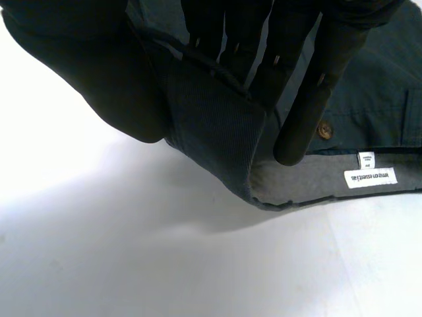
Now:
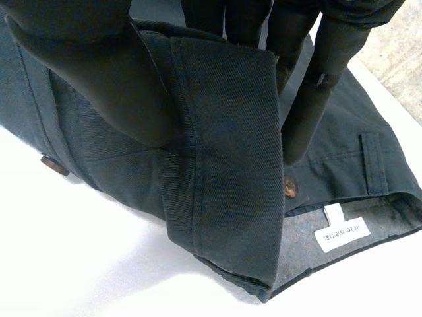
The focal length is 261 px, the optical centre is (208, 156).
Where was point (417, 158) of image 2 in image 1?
out of view
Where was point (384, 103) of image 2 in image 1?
out of view
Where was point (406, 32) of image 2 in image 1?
out of view
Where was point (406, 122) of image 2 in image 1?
out of view
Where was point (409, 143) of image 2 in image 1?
out of view
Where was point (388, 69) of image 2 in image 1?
out of view
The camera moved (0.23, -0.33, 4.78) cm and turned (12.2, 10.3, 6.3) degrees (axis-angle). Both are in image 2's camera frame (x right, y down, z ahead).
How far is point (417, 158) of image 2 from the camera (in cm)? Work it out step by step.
Same point in image 1: out of view, so can't triangulate
Estimated depth: about 47.3 cm
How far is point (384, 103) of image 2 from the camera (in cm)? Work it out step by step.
Same point in image 1: out of view, so can't triangulate
Estimated depth: about 55.2 cm
